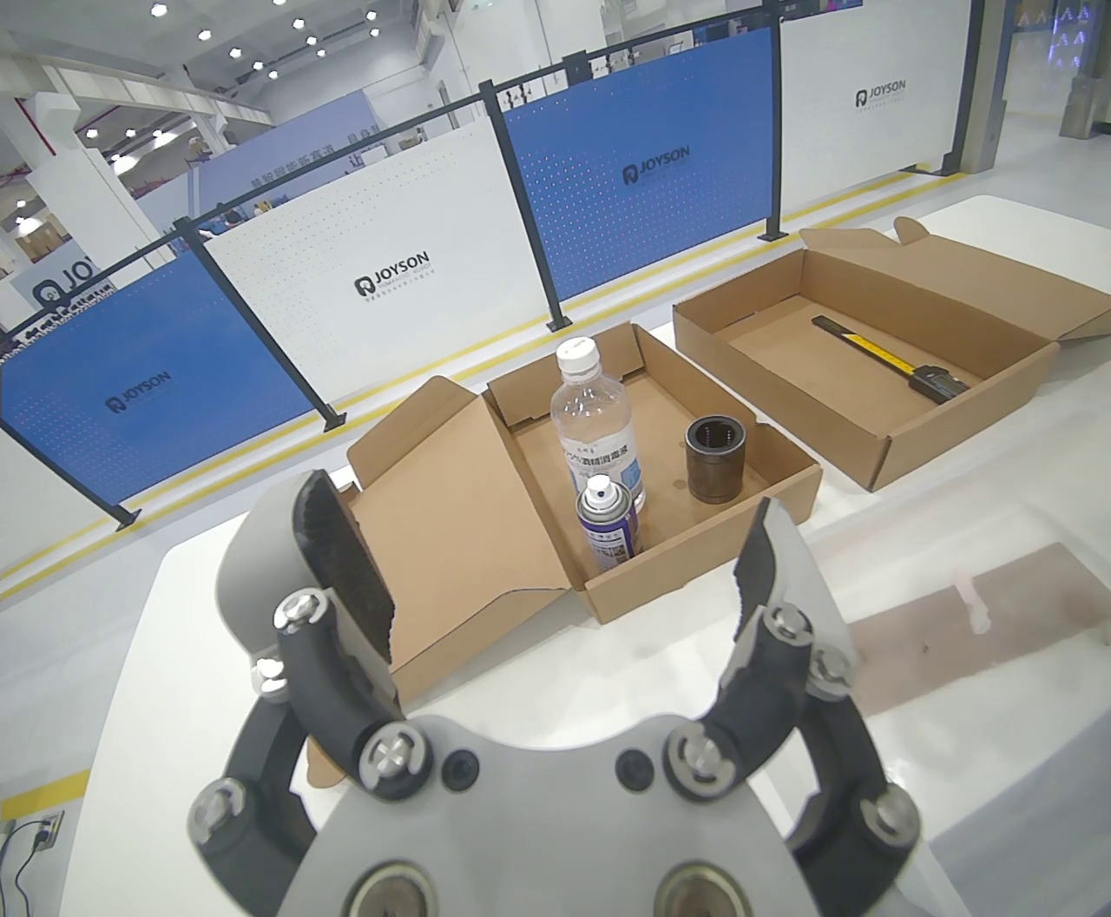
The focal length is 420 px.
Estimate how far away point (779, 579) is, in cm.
9.2
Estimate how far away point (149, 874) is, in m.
0.298
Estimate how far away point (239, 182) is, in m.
2.337
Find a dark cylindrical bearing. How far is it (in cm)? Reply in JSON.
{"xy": [715, 440], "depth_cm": 37.7}
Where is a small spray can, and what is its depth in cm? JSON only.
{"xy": [608, 514], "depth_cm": 30.3}
